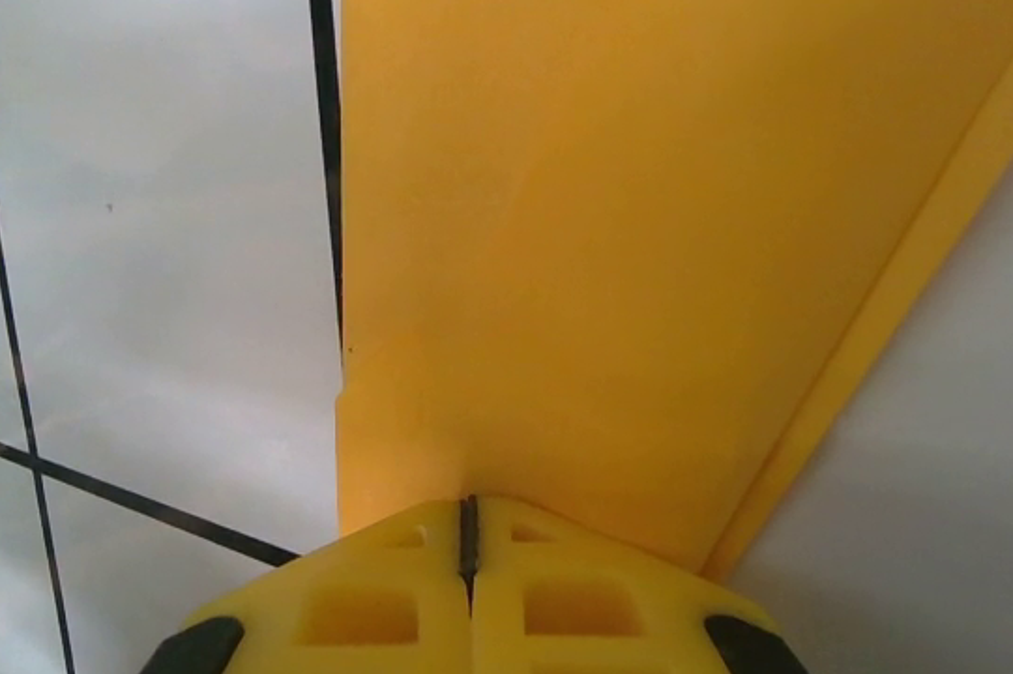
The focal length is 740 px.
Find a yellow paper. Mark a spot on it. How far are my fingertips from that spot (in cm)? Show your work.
Where the fingertips would meet: pixel (470, 539), depth ≈ 9.3 cm
Yellow paper: pixel (682, 117), depth ≈ 7.0 cm
Ahead = object depth − fingertip depth = 7.0 − 9.3 = -2.3 cm
Right of the fingertips ≈ 2.0 cm
Down from the fingertips ≈ -4.9 cm
Distance = √(ahead² + right² + down²) = √((-2.3)² + 2.0² + (-4.9)²) = 5.8 cm
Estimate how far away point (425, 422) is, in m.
0.095
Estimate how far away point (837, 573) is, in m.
0.071
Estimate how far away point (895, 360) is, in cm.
6.5
